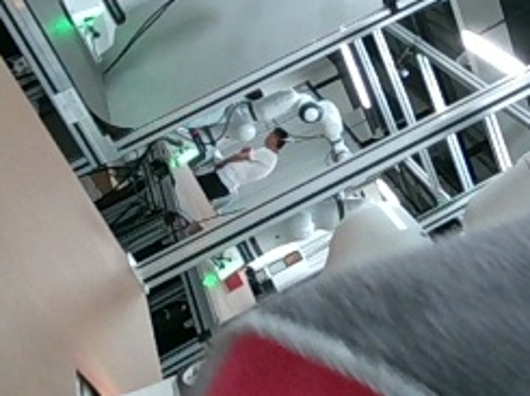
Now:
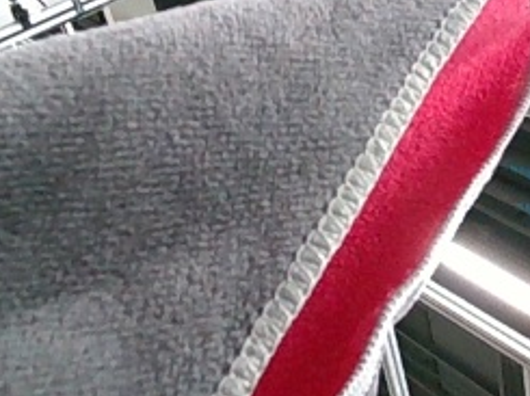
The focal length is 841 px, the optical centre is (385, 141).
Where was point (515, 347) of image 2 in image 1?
out of view
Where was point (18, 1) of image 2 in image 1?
out of view
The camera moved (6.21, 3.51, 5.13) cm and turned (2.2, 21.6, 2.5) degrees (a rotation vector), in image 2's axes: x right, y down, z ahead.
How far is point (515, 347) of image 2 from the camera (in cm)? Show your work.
Match in image 1: out of view, so can't triangulate
Estimated depth ≈ 165.7 cm
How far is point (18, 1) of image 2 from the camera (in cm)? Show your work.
Match in image 1: out of view, so can't triangulate
Estimated depth ≈ 208.3 cm
